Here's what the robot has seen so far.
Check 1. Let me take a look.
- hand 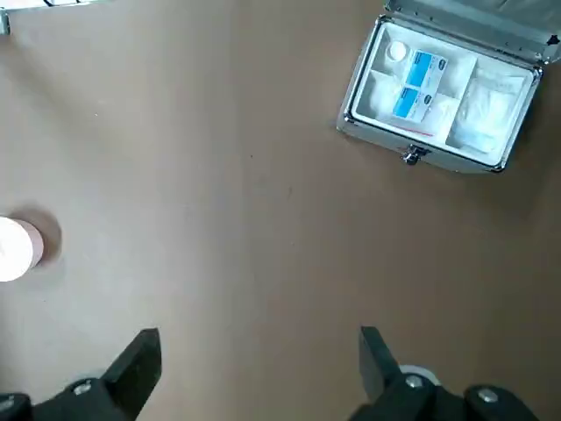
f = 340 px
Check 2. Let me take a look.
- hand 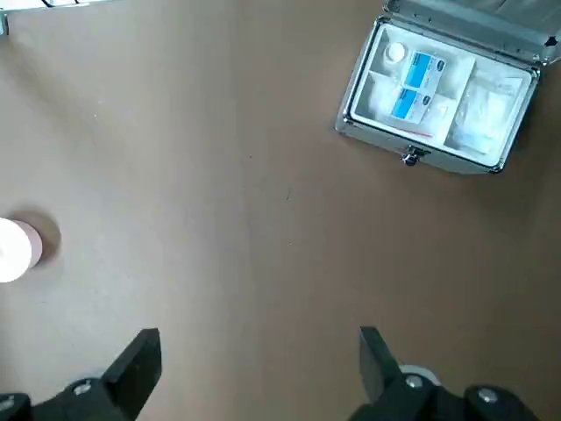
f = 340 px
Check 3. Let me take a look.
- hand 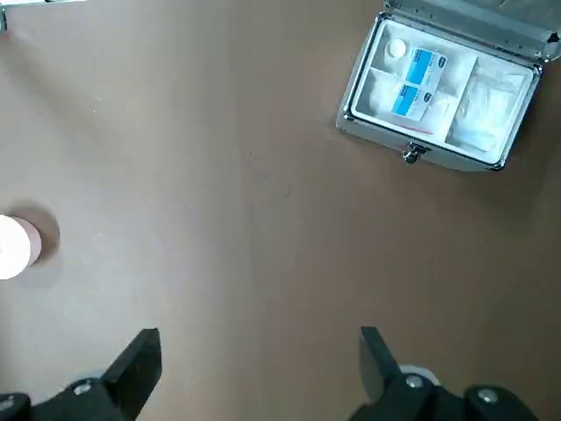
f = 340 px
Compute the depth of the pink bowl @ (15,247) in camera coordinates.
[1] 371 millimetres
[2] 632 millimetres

2

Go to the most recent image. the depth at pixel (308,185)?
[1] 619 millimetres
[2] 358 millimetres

1

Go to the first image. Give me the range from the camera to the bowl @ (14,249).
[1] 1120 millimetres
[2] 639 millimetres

2

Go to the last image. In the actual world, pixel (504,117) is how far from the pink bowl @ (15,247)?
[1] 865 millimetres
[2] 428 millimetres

1

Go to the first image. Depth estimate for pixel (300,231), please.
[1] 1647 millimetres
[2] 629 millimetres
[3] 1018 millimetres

2

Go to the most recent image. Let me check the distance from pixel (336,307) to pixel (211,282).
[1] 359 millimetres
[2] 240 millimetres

2

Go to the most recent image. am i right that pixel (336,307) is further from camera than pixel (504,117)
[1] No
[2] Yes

2

